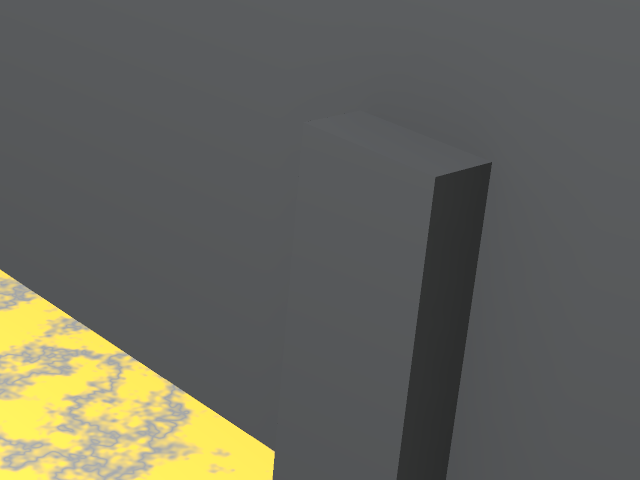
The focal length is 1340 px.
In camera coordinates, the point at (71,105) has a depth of 55.6 cm.
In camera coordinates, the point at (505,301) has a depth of 40.5 cm.
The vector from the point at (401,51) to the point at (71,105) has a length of 19.1 cm.
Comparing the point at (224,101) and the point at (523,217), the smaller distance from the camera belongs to the point at (523,217).
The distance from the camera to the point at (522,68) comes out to 38.2 cm.
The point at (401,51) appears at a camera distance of 41.5 cm.
